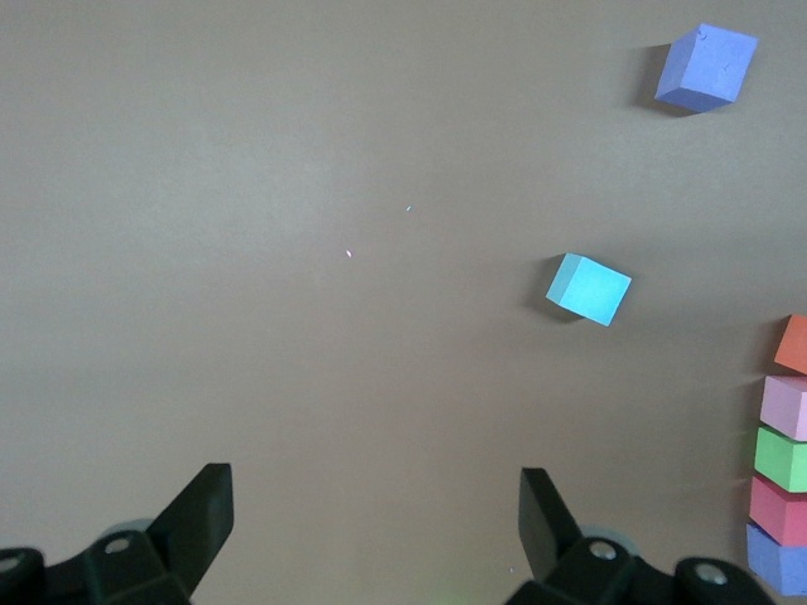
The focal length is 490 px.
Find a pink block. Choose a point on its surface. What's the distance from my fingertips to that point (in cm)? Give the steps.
Where the fingertips would meet: pixel (376, 492), depth ~ 16.4 cm
Pink block: pixel (786, 391), depth ~ 57.8 cm
Ahead = object depth - fingertip depth = 57.8 - 16.4 = 41.4 cm
Right of the fingertips ~ 46.2 cm
Down from the fingertips ~ 3.7 cm
Straight-line distance = sqrt(ahead**2 + right**2 + down**2) = sqrt(41.4**2 + 46.2**2 + 3.7**2) = 62.1 cm
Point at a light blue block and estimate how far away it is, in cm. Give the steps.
Location: (586, 289)
Edge pixels: (556, 274), (619, 303)
Apparent size = sqrt((619 - 556)**2 + (303 - 274)**2) = 69 px
True size ~ 7.6 cm
Depth = focal length * true size / apparent size = 490 * 7.6 / 69 = 54.0 cm
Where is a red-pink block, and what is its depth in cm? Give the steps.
Location: (777, 509)
Edge pixels: (778, 487), (778, 542)
Apparent size = 542 - 487 = 55 px
True size ~ 6.6 cm
Depth = focal length * true size / apparent size = 490 * 6.6 / 55 = 58.8 cm
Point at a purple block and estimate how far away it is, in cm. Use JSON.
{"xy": [779, 566], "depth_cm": 59.6}
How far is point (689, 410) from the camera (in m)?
0.618
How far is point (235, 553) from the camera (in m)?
0.670
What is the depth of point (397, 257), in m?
0.591
